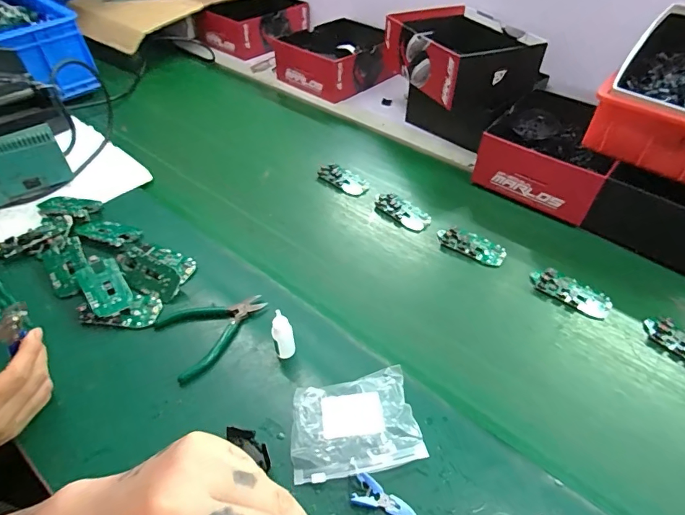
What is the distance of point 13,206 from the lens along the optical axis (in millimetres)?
670

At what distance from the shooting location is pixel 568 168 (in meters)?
0.603

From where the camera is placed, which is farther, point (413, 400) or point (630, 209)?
point (630, 209)

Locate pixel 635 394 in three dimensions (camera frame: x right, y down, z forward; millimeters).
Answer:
(323, 150, 452)

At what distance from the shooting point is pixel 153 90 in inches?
38.02

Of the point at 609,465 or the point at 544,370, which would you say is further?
the point at 544,370

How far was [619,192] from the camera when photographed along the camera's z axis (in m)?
0.568

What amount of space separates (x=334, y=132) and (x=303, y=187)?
6.99 inches

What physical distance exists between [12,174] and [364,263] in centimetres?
54.5

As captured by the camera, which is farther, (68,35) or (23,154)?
(68,35)

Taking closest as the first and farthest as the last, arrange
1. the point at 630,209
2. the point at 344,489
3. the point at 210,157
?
the point at 344,489, the point at 630,209, the point at 210,157

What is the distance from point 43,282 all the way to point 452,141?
0.697 m

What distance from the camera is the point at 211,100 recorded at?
3.033 ft

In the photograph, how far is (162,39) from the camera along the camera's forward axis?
3.385ft

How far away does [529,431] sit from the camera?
42.2 cm

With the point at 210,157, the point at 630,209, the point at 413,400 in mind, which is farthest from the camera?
the point at 210,157

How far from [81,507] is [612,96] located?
2.294 feet

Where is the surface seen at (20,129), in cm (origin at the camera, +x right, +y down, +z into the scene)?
(-47.5, -18.9, 63.7)

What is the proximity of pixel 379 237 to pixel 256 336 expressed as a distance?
9.31 inches

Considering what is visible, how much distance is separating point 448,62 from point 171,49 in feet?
2.414

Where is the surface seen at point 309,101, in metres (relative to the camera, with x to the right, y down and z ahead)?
(-0.070, -0.337, 0.911)

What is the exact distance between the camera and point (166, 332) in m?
0.510

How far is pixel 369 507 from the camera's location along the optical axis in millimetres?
374
